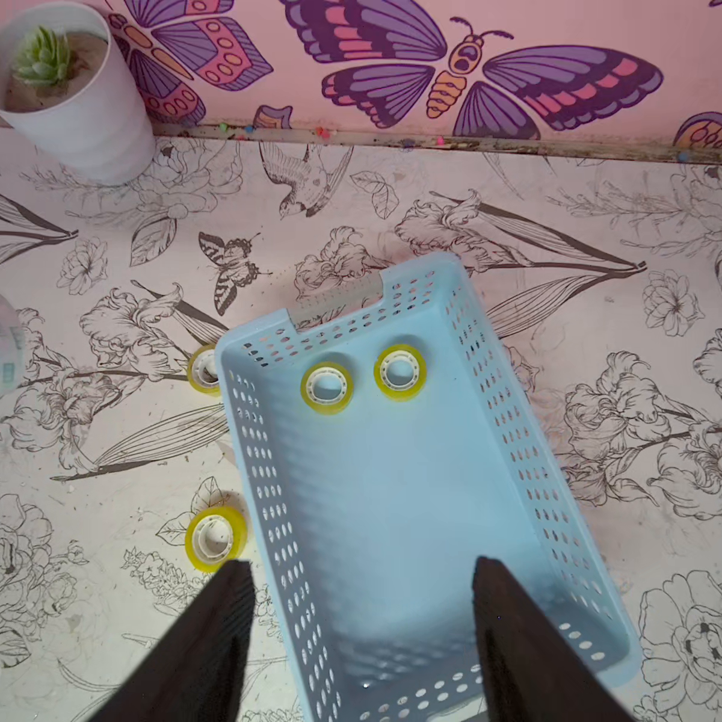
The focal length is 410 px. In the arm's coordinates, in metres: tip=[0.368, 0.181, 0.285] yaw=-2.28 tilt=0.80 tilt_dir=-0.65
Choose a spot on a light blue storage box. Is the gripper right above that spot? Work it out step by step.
Light blue storage box: at (390, 490)
Where the gripper would land: (382, 526)
Error right in the picture ≈ 0.006 m
Error up in the picture ≈ 0.029 m
Picture right, in the arm's axes = (cos(yaw), sin(yaw)) = (cos(-2.28), sin(-2.28)) = (-0.651, -0.759)
Picture up, in the arm's axes = (-sin(yaw), cos(yaw)) = (0.759, -0.651)
Move = error right · picture right + error up · picture up = 0.006 · (-0.651, -0.759) + 0.029 · (0.759, -0.651) = (0.018, -0.023) m
New position = tip + move = (0.368, 0.181) + (0.018, -0.023) = (0.386, 0.158) m
Length of the move = √(0.018² + (-0.023)²) = 0.029 m
Lined up (within 0.02 m)? 0.029 ≥ 0.02, so no
